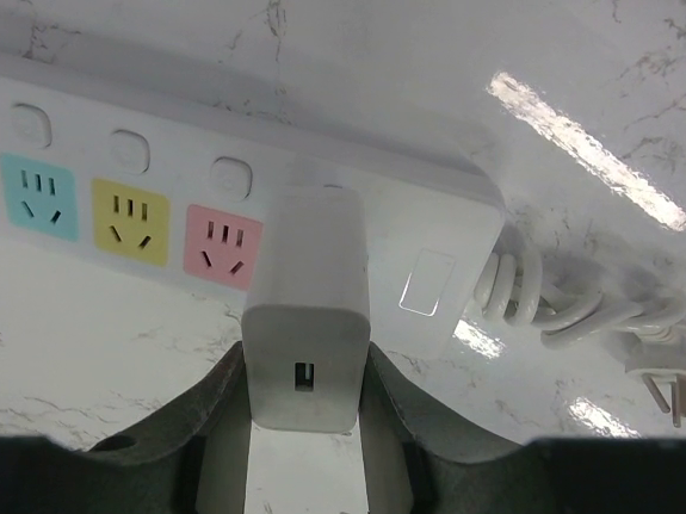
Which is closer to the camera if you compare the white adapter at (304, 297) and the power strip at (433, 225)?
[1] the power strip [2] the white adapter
[2] the white adapter
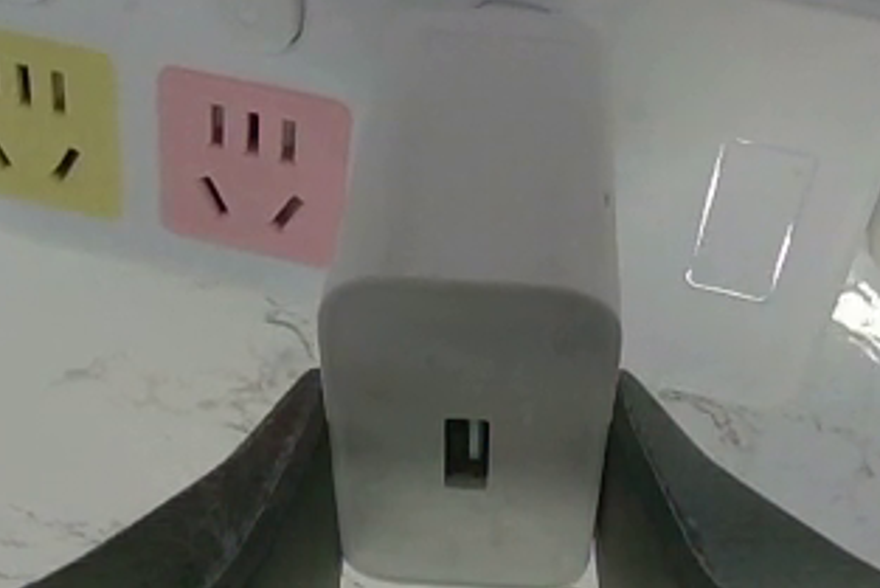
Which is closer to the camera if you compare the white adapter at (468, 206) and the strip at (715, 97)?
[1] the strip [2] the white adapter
[2] the white adapter
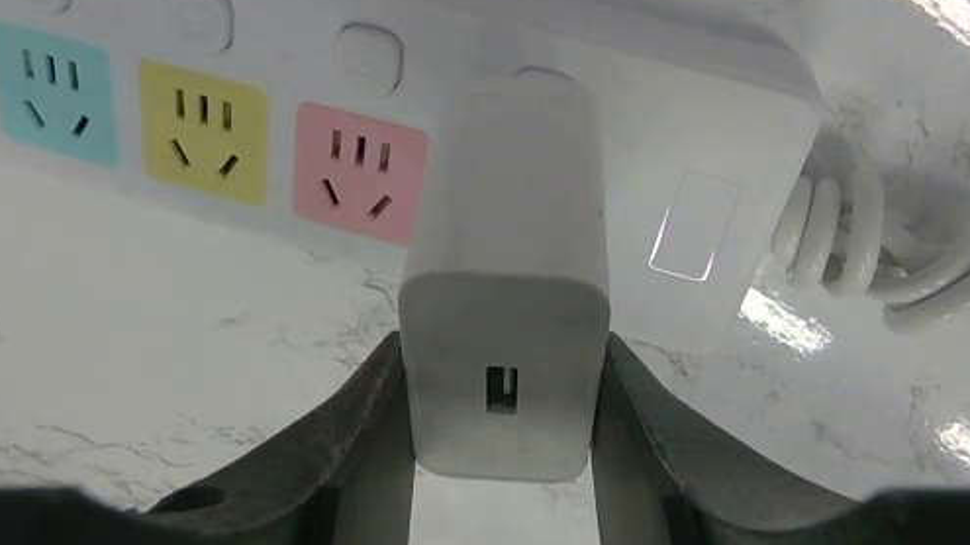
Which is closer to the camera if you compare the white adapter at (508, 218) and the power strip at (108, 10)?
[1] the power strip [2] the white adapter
[2] the white adapter
